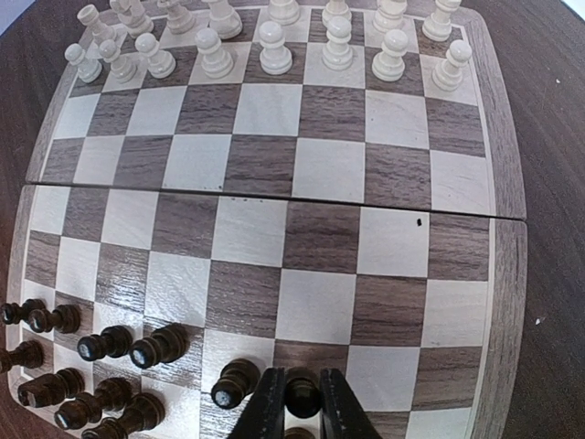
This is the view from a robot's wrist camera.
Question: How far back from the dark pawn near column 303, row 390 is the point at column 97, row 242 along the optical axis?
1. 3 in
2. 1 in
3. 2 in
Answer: 3.

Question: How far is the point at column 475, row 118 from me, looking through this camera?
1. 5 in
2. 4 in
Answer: 1.

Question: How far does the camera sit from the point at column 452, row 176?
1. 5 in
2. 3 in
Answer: 1.

